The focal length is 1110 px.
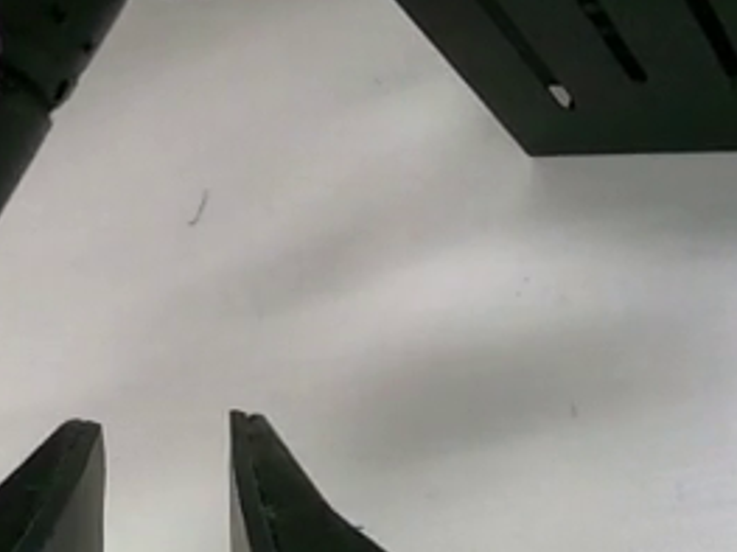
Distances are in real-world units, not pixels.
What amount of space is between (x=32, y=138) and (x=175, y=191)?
1.008 feet

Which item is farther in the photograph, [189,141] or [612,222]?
[189,141]

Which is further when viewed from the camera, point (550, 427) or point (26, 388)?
point (26, 388)

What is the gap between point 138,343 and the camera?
53.6 centimetres

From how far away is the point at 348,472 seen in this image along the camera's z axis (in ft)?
1.443

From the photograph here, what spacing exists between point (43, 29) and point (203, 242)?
0.292 metres

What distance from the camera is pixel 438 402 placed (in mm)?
433

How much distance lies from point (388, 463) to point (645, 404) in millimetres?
99

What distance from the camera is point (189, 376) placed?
50.7 centimetres

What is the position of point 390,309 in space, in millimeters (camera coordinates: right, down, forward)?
(8, 14, 464)

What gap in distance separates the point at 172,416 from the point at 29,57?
276 mm

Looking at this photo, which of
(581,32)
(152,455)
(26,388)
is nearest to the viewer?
(581,32)

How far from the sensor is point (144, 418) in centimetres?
51.1

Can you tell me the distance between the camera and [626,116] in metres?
0.410

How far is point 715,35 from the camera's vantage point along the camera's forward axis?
35.5 centimetres

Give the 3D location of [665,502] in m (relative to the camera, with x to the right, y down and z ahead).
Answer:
(0.094, 0.073, 0.372)

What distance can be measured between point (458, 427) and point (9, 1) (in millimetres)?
243

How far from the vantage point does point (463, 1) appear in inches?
14.47

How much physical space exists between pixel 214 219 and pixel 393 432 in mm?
163

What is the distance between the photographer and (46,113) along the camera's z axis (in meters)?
0.265

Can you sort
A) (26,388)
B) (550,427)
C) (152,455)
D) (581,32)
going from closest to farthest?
(581,32) < (550,427) < (152,455) < (26,388)

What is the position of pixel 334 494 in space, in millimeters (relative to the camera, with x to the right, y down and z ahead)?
(-14, 86, 439)

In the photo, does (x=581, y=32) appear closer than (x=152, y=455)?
Yes
